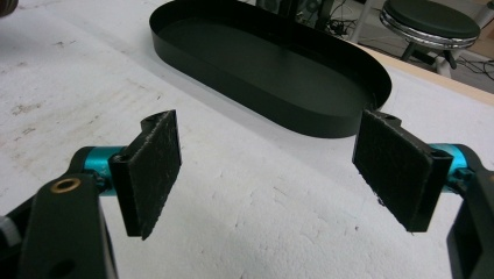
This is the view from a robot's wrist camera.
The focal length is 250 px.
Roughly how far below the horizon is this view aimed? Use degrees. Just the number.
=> 48
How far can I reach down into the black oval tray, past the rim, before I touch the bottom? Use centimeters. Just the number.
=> 2.8
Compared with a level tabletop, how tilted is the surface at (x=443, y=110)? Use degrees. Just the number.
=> 0
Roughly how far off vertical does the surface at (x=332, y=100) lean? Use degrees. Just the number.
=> 89
